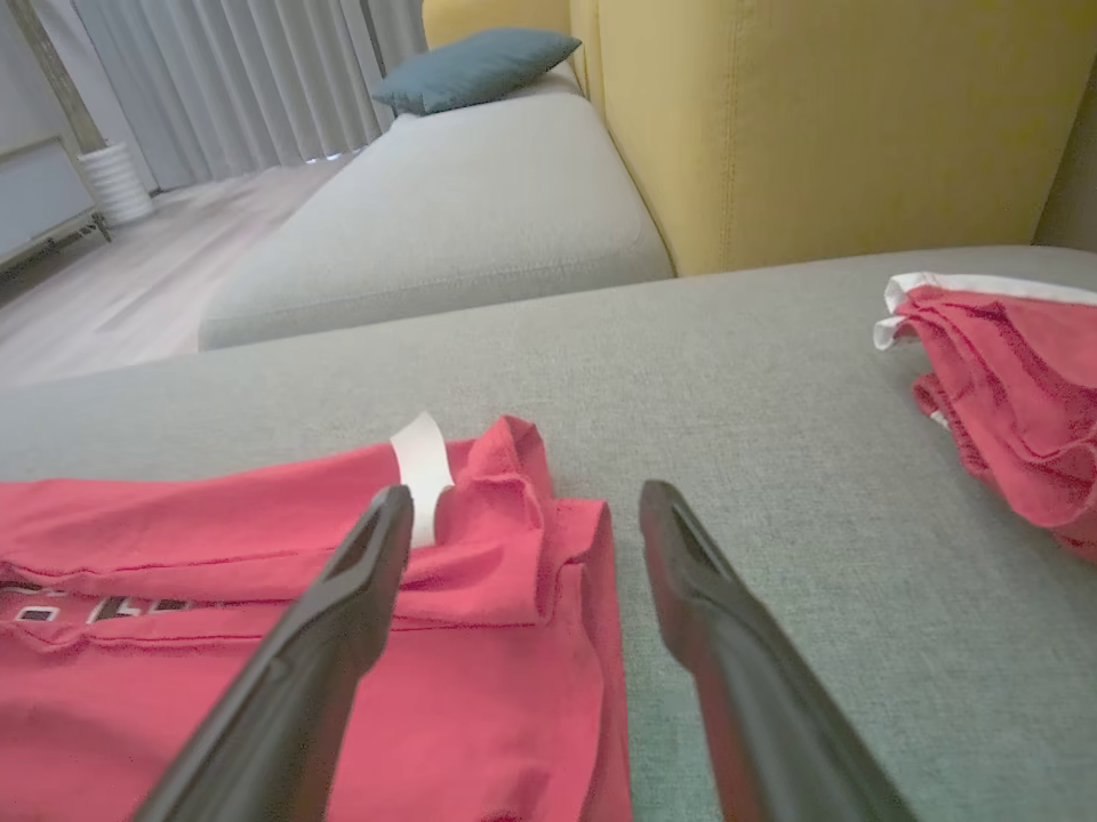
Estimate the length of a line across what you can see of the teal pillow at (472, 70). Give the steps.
True size ≈ 53.3 cm
Edge pixels: (387, 103), (567, 35)
Size in the image = √((567 − 387)² + (103 − 35)²) = 192 px
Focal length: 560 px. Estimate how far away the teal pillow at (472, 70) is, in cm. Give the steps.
Depth = focal length × true size ÷ size in the image = 560 × 53.3 ÷ 192 = 155.5 cm
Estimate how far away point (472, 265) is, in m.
0.60
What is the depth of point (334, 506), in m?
0.23
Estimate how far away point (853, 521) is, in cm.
20.9
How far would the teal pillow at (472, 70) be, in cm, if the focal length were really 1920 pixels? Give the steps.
Depth = focal length × true size ÷ size in the image = 1920 × 53.3 ÷ 192 = 533.0 cm
